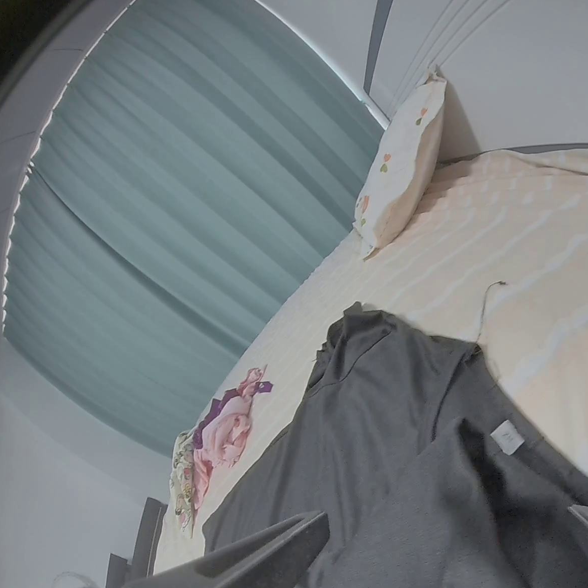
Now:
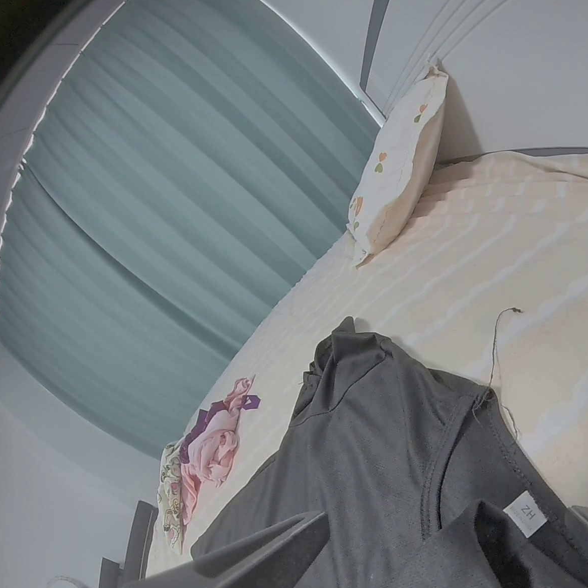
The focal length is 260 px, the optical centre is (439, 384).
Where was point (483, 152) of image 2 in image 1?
[481, 151]
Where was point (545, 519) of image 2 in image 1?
[522, 441]
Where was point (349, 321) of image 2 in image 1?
[357, 305]
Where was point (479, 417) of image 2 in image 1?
[468, 367]
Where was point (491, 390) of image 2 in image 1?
[478, 346]
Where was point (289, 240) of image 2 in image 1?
[297, 240]
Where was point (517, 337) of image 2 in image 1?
[502, 304]
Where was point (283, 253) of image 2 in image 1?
[291, 253]
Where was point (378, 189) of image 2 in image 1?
[383, 188]
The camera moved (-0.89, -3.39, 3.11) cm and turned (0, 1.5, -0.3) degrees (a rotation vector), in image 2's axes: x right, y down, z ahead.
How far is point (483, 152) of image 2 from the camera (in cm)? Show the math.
Match in image 1: (481, 151)
Lens distortion: too large to triangulate
Estimated depth ≈ 45.2 cm
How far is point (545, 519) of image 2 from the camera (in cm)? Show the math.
Match in image 1: (522, 441)
Lens distortion: too large to triangulate
Estimated depth ≈ 11.3 cm
